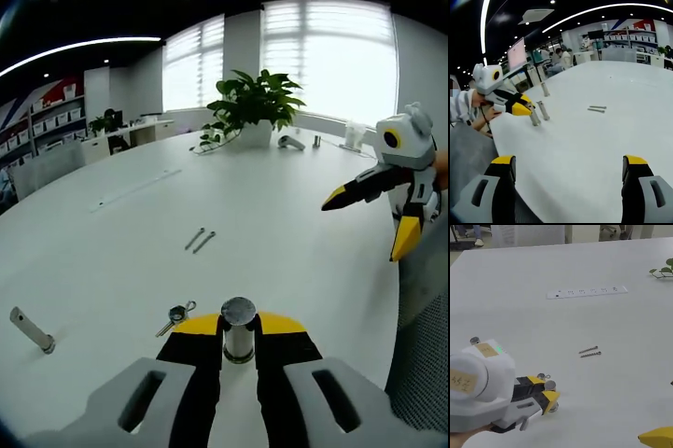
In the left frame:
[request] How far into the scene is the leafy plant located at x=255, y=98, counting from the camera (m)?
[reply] ~0.672 m
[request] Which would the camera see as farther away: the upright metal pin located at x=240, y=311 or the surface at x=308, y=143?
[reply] The surface at x=308, y=143
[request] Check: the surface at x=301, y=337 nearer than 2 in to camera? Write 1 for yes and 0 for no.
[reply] 0
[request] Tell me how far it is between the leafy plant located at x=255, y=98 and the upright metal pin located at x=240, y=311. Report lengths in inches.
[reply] ~31.4 in
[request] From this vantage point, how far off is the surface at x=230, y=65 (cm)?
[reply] ~219.6 cm
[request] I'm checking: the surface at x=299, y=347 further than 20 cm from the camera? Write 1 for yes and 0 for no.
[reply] 0
